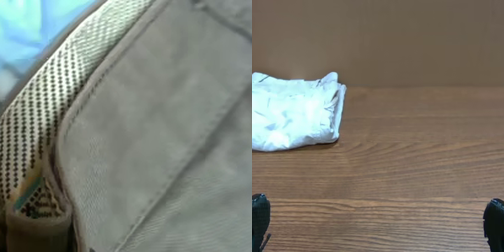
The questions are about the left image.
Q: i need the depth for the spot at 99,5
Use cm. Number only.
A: 12.4
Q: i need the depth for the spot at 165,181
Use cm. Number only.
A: 12.1
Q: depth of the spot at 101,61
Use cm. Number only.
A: 11.9
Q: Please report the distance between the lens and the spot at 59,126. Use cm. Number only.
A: 10.4
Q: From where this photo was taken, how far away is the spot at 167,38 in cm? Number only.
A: 13.1
